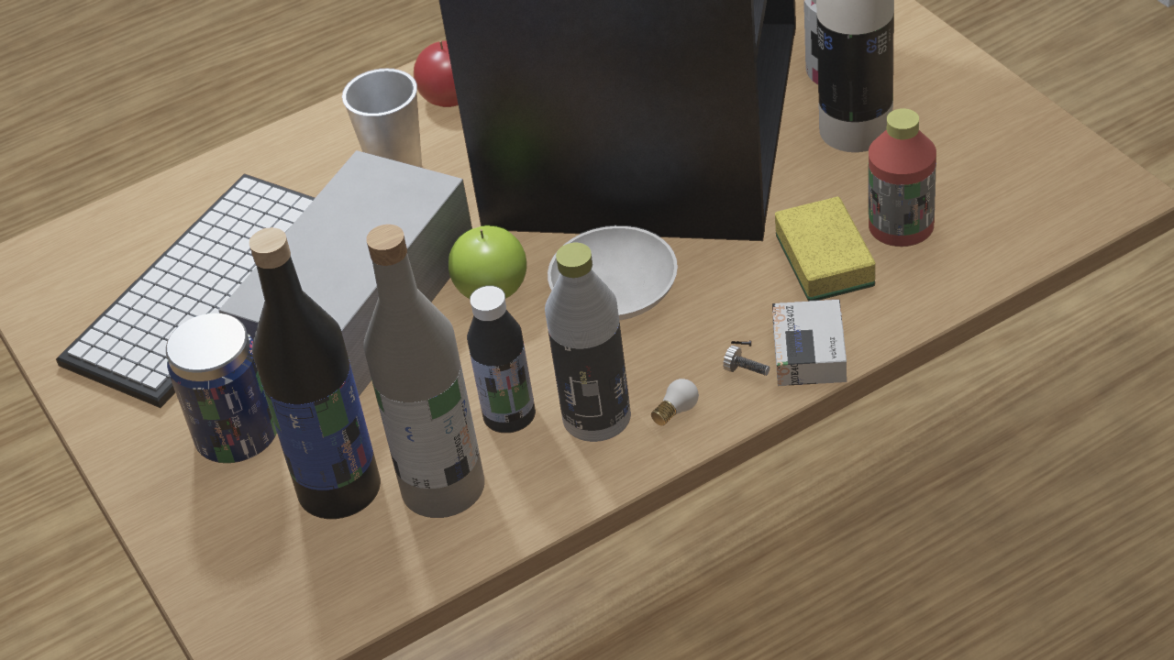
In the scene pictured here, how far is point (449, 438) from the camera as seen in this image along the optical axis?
5.523 ft

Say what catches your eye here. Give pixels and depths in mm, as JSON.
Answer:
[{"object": "bottle", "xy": [310, 390], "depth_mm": 1643}, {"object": "bolt", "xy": [738, 360], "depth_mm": 1825}]

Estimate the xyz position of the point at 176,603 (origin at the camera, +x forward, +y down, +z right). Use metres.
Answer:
(1.708, 0.236, -0.353)

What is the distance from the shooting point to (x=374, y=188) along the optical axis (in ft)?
6.35

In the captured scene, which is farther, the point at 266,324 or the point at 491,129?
the point at 491,129

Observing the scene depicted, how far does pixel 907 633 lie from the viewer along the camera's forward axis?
2.45 m

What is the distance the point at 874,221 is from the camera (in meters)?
1.93

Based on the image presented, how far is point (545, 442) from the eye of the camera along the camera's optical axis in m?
1.80

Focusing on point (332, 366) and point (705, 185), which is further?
point (705, 185)

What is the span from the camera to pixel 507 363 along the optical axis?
1.75 metres

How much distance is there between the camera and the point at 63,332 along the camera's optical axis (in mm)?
1966

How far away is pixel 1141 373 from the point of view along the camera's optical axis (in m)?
2.71

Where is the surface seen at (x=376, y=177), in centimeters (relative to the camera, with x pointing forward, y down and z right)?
(194.7, -15.0, -20.7)

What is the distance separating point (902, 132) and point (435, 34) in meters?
1.70

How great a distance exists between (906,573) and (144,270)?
3.456 feet

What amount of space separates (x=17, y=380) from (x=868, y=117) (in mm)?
1477

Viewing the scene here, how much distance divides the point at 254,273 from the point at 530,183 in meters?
0.29

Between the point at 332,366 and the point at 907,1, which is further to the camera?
the point at 907,1
